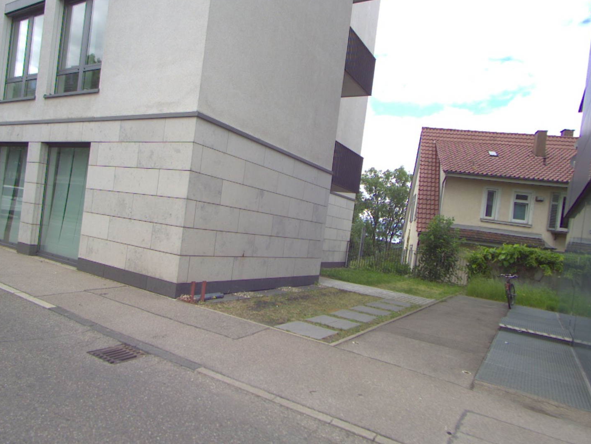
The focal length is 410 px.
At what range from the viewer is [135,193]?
810 cm

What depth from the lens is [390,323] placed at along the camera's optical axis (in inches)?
302

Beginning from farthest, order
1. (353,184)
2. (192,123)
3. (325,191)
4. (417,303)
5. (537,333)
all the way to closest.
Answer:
(353,184) > (325,191) > (417,303) > (537,333) > (192,123)

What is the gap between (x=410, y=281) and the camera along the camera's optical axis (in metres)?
16.8

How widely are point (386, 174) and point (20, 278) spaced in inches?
2402

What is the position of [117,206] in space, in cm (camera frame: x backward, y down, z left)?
(-831, -30, 371)

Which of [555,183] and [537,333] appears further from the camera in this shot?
[555,183]

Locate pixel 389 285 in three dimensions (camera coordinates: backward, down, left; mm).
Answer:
(-14825, 2166, -3343)

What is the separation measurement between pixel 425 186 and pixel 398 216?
4129 cm

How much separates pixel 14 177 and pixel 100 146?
4621mm

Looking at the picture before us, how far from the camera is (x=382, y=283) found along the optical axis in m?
14.9

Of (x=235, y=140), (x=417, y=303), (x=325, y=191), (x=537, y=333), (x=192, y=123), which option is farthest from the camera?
(x=325, y=191)

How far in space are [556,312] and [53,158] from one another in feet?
50.7

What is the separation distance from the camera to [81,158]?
32.4 ft

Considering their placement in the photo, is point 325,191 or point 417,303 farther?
point 325,191

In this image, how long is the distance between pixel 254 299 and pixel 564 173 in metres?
19.7

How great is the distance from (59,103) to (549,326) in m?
12.2

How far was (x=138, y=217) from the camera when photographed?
26.2ft

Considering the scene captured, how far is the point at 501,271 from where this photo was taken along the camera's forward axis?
17.2 meters

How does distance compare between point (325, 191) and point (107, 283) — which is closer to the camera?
point (107, 283)

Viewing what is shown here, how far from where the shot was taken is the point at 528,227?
21.3m

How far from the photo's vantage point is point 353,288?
485 inches

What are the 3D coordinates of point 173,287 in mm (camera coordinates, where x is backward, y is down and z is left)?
(-7387, 1148, 2259)
